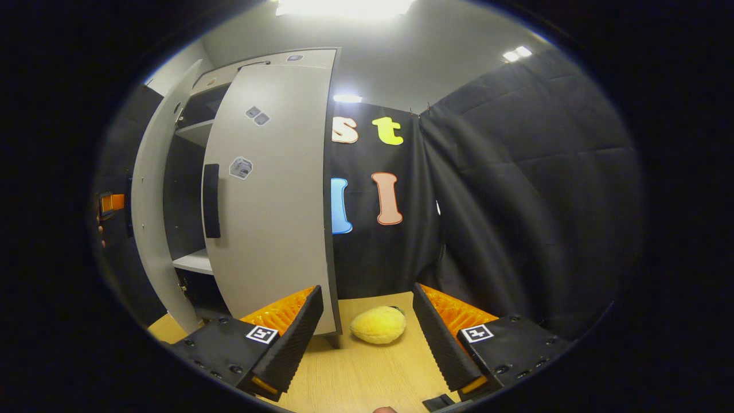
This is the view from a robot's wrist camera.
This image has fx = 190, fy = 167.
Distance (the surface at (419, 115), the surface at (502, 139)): 75.3 cm
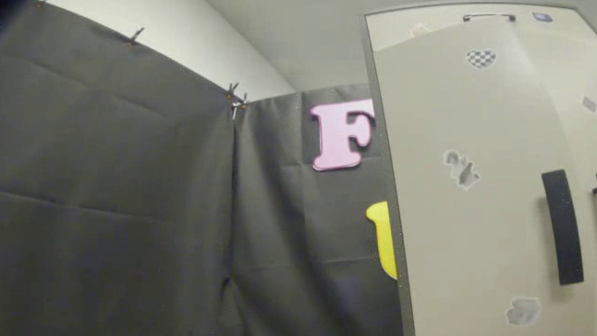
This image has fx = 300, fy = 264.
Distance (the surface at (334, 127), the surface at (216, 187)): 53.0 cm
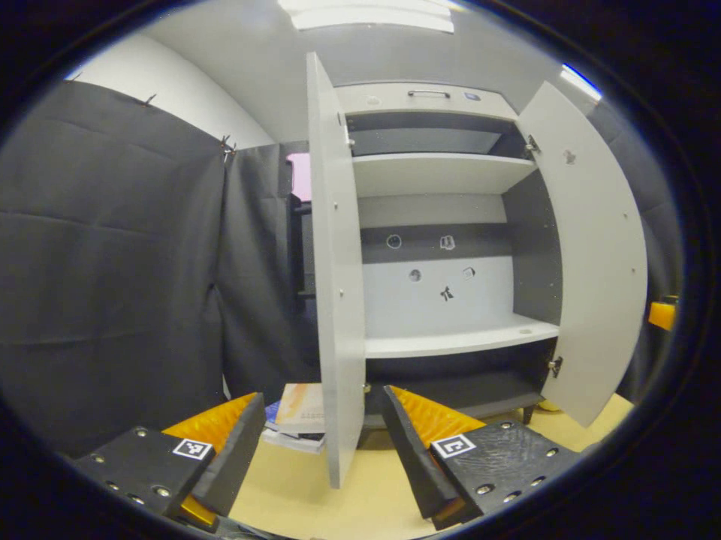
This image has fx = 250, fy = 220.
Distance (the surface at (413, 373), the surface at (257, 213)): 99.5 cm
